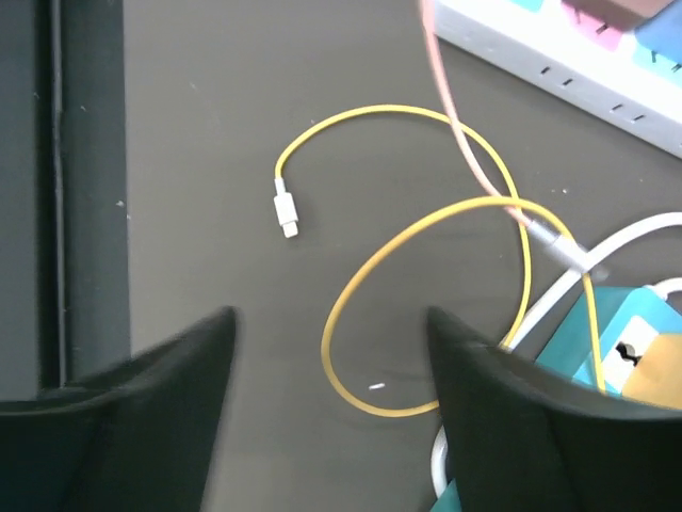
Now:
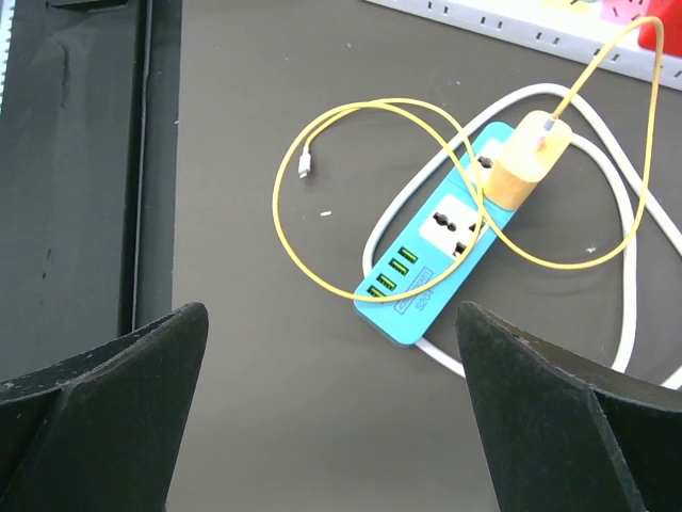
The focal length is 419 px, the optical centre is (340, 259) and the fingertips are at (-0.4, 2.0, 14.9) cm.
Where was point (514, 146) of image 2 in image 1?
out of view
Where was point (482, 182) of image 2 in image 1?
[620, 383]
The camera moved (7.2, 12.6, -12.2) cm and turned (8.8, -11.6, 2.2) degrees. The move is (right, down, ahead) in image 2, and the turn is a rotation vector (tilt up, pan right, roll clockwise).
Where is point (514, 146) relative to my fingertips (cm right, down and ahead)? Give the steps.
Match in image 1: out of view, so can't triangulate
Estimated depth ≈ 22.6 cm
Right of the camera = (x - centre x) * depth / focal length = (514 - 340) * 22.6 / 419 = 9.4 cm
Down from the camera = (y - centre y) * depth / focal length = (146 - 259) * 22.6 / 419 = -6.1 cm
Offset = (right, down, depth) - fingertips = (9.4, -6.1, 22.6) - (-0.4, 2.0, 14.9) = (9.8, -8.1, 7.7) cm
Between the fingers? no
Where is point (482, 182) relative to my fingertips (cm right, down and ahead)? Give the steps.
Match in image 1: (620, 383)
Lens distortion: small
Without the rotation = (620, 383) rotated by (-8.8, 11.6, -2.2) degrees = (798, 474)
Disparity in x = 798 - 482 = 316 px
Pixels from centre = 798 - 340 = 458 px
Depth = (focal length * move right - pixels from centre * move ahead) / disparity = (419 * 7.2 - 458 * (-12.2)) / 316 = (3016.8 - (-5587.6)) / 316 = 8604.4 / 316 = 27.2 cm
Right of the camera = (x - centre x) * depth / focal length = (482 - 340) * 27.2 / 419 = 9.2 cm
Down from the camera = (y - centre y) * depth / focal length = (182 - 259) * 27.2 / 419 = -5.0 cm
Offset = (right, down, depth) - fingertips = (9.2, -5.0, 27.2) - (-0.4, 2.0, 14.9) = (9.6, -7.0, 12.3) cm
Between the fingers? no
